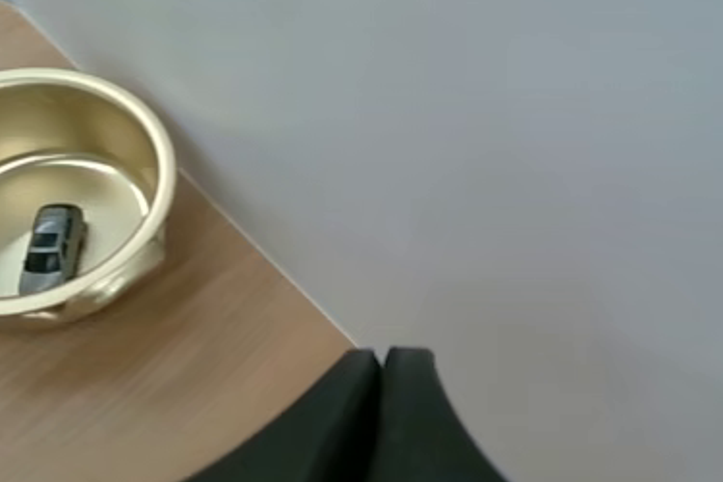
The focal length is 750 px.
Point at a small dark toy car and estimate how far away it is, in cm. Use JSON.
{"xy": [49, 247], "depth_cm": 40.1}
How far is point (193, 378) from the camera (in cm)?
42.5
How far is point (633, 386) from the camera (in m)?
0.265
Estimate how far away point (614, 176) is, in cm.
20.9
